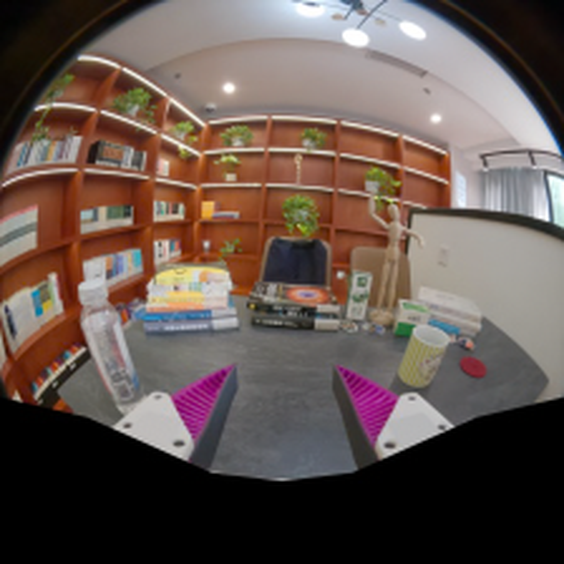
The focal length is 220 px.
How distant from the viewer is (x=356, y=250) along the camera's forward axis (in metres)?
1.127

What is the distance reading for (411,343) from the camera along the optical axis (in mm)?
323

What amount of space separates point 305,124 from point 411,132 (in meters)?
1.392

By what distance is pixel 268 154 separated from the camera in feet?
7.116

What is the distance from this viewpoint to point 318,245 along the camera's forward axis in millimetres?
1112

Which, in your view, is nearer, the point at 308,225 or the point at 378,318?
the point at 378,318

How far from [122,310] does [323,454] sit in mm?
1896

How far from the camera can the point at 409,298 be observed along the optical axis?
1133 mm

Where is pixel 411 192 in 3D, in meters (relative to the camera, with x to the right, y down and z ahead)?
(1.633, -1.123, 2.288)

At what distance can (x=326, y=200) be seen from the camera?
2.440 metres

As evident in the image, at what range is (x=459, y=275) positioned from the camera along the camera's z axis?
0.784m

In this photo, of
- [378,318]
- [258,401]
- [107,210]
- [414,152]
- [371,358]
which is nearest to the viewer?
[258,401]

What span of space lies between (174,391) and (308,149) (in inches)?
97.21

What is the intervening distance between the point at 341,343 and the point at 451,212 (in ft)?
3.057

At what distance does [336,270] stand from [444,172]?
6.867 ft

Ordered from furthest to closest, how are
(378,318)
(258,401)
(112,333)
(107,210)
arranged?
(107,210) → (378,318) → (258,401) → (112,333)

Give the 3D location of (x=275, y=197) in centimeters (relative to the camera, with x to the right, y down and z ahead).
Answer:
(-9.2, -98.6, 248.5)

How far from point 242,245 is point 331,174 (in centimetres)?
139.1

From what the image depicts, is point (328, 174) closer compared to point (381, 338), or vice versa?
point (381, 338)

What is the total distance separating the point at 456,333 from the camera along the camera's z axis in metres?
0.472

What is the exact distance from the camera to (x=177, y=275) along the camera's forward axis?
530 mm

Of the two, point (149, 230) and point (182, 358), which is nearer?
point (182, 358)

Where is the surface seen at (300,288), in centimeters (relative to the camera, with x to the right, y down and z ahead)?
(5.2, 2.2, 65.7)
